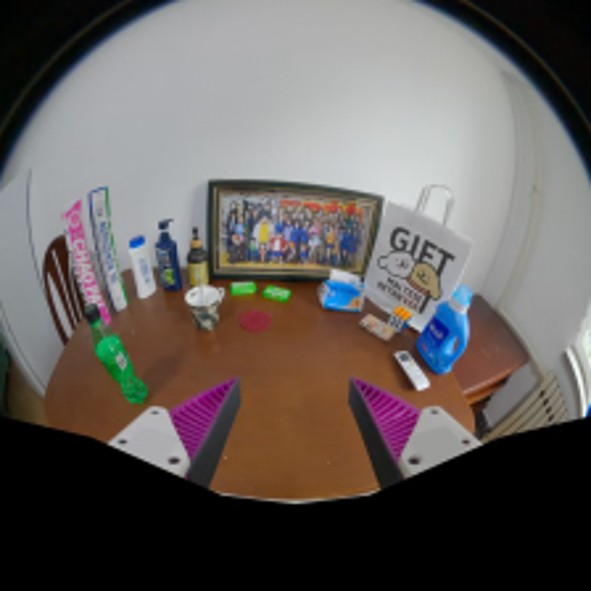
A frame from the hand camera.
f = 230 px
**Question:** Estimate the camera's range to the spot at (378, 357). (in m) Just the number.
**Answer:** 0.588

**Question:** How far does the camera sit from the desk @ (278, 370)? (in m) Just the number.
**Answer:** 0.522

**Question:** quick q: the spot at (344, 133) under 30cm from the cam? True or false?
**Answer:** False

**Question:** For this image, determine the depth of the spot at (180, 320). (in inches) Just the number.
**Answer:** 24.2

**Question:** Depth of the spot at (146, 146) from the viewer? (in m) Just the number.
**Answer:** 0.558

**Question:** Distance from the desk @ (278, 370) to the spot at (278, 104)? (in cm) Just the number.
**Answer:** 81.7

